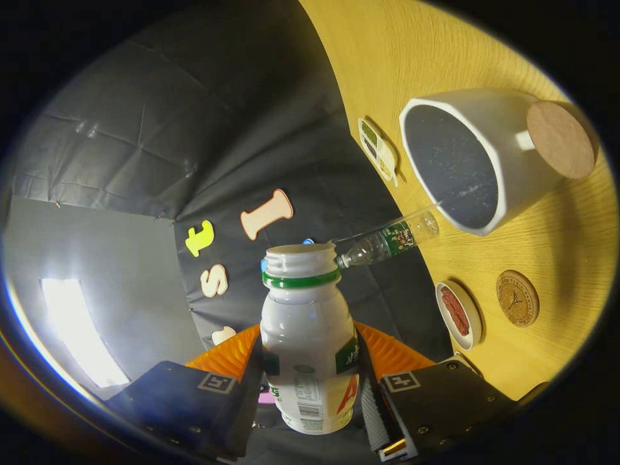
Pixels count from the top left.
I'd like the distance from the camera to the spot at [338, 313]. Use cm. A rough figure will do. It's 10 cm away.
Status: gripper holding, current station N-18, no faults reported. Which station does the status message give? Station N-18
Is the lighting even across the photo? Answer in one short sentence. No, there is a bright glare at the lower left while other areas are dark.
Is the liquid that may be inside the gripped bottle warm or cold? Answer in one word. Unknown
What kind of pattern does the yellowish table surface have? A wood grain pattern
